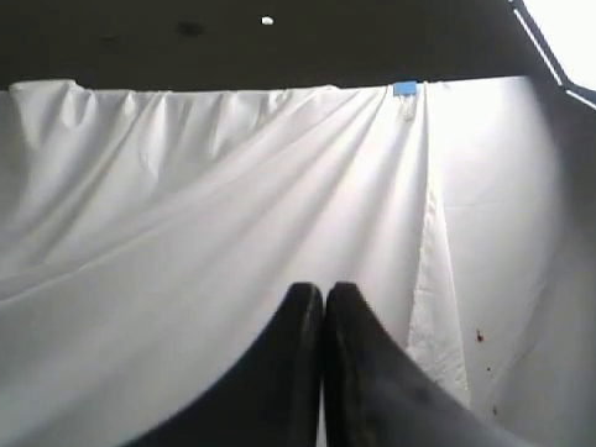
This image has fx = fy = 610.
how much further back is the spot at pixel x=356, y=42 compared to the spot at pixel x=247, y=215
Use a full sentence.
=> Taking the spot at pixel x=247, y=215 as the reference, the spot at pixel x=356, y=42 is farther away by 2.00 metres.
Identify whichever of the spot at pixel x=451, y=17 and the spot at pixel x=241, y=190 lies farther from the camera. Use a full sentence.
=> When the spot at pixel x=451, y=17 and the spot at pixel x=241, y=190 are compared by camera distance, the farther is the spot at pixel x=451, y=17.
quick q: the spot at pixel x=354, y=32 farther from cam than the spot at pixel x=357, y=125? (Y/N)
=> Y
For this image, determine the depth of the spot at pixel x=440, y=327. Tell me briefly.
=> The spot at pixel x=440, y=327 sits 1.21 metres from the camera.
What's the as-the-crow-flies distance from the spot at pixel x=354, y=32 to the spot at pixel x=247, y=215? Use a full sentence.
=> The distance from the spot at pixel x=354, y=32 to the spot at pixel x=247, y=215 is 2.24 metres.
